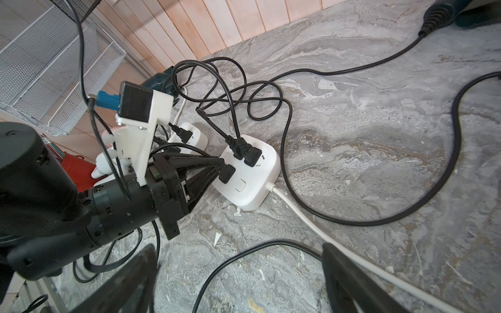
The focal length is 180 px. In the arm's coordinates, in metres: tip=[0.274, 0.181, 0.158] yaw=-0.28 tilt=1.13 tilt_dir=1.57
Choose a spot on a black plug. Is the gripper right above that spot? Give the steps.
Black plug: pixel (251, 153)
Spot straight below the gripper: (305, 269)
Error right in the picture ≈ -0.043 m
Error up in the picture ≈ 0.138 m
Picture right, in the arm's axes = (cos(yaw), sin(yaw)) = (cos(-0.28), sin(-0.28)) = (0.961, -0.276)
Picture up, in the arm's axes = (-sin(yaw), cos(yaw)) = (0.276, 0.961)
Move = error right · picture right + error up · picture up = -0.043 · (0.961, -0.276) + 0.138 · (0.276, 0.961) = (-0.003, 0.144) m
Target = tip + move = (0.274, 0.181) + (-0.003, 0.144) = (0.271, 0.325) m
Distance to move = √((-0.003)² + 0.144²) = 0.144 m
Lined up (within 0.02 m)? 0.144 ≥ 0.02, so no
